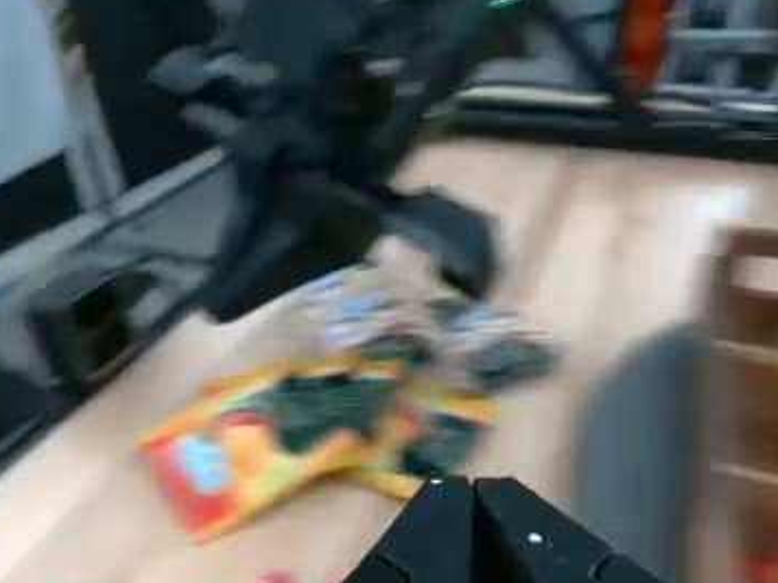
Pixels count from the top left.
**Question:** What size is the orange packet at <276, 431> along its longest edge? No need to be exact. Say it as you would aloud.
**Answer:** Twelve centimetres.

